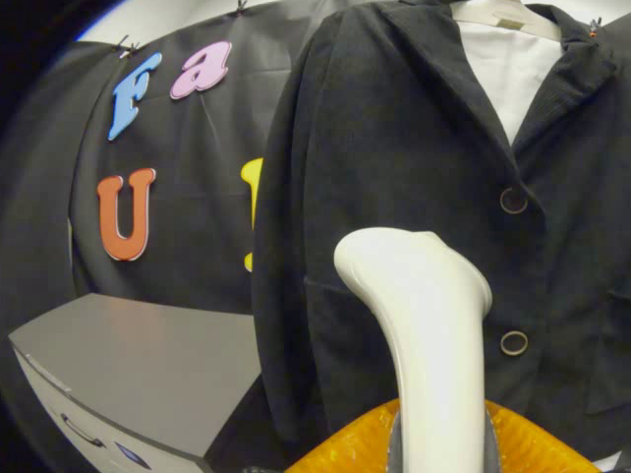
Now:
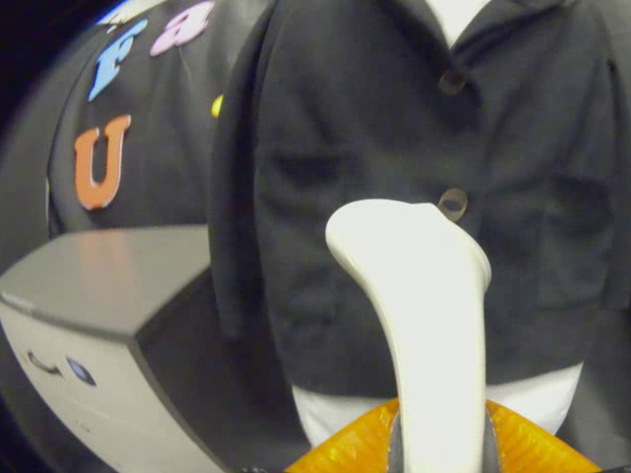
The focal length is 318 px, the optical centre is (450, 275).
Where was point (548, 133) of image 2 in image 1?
[608, 251]
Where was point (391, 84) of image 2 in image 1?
[449, 208]
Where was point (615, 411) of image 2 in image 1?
out of view
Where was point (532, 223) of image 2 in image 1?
[588, 346]
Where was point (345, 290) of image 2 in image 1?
hidden
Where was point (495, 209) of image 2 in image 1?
[555, 338]
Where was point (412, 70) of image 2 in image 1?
[470, 190]
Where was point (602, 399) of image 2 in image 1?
out of view
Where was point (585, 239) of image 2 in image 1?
out of view
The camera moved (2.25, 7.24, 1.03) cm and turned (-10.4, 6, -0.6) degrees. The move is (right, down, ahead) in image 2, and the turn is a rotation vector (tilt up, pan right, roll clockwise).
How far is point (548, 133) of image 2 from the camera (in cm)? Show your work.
Same point in image 1: (608, 251)
Lens distortion: too large to triangulate
Depth by eye ≈ 23.2 cm
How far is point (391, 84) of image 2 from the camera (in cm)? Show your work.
Same point in image 1: (449, 208)
Lens distortion: too large to triangulate
Depth by eye ≈ 19.2 cm
